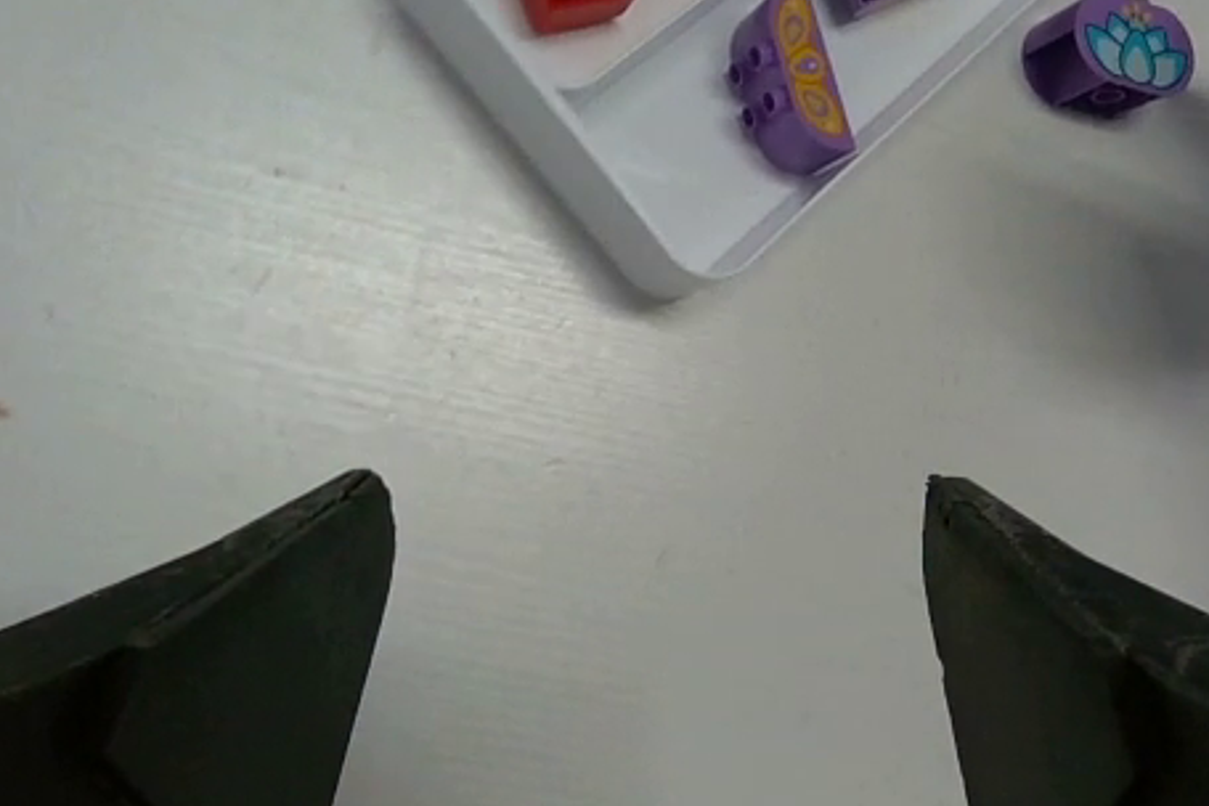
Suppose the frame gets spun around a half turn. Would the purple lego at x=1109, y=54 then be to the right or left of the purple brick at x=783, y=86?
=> left
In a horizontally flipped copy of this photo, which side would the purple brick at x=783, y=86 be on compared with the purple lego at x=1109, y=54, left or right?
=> right
